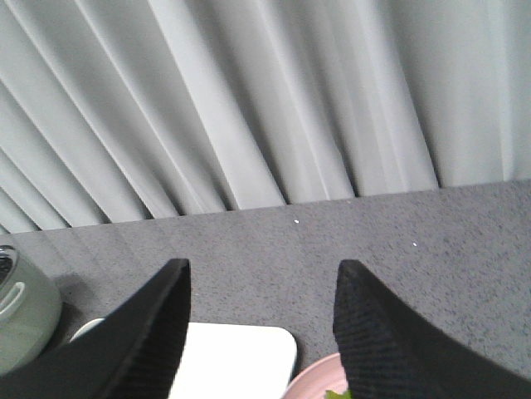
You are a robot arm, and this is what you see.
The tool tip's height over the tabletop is 329 mm.
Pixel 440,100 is 154 mm above the tabletop.
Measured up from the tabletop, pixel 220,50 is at 304 mm.
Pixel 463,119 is 120 mm above the tabletop.
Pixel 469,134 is 96 mm above the tabletop.
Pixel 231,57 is 290 mm above the tabletop.
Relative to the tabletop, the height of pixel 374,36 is 266 mm.
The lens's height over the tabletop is 411 mm.
